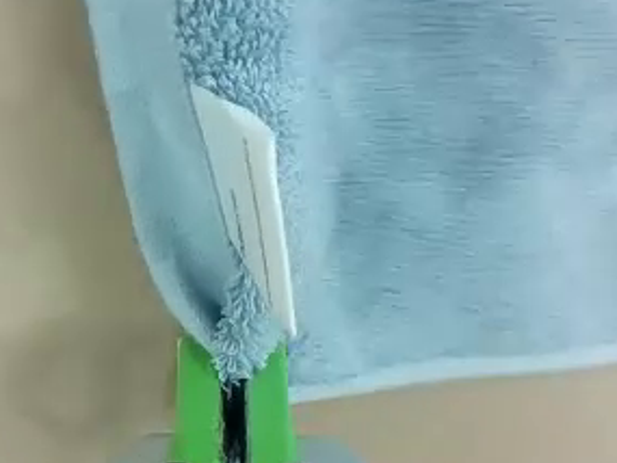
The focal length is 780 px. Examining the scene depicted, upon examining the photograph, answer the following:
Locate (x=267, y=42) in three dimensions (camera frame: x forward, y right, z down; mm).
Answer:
(135, -7, -33)

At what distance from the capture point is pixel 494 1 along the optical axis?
146 millimetres

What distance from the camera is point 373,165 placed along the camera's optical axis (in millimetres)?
155

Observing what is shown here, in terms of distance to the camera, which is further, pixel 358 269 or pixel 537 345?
pixel 537 345

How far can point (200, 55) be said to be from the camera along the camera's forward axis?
0.13 metres

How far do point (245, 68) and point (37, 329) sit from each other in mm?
80

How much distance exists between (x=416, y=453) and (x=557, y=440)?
0.04 meters

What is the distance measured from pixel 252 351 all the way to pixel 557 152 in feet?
0.27

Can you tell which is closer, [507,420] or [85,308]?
[85,308]

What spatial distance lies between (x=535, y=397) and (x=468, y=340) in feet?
0.11

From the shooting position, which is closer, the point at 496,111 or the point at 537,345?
the point at 496,111

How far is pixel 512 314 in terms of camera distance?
189 mm

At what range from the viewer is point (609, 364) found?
0.21m

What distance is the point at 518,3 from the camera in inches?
5.81

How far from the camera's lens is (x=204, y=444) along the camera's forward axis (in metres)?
0.12

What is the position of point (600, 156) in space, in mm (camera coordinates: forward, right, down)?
(172, 68, -16)

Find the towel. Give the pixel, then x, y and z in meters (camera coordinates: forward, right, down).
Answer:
(527, 29), at (0.151, 0.045, -0.040)

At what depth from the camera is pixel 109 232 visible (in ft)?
0.53
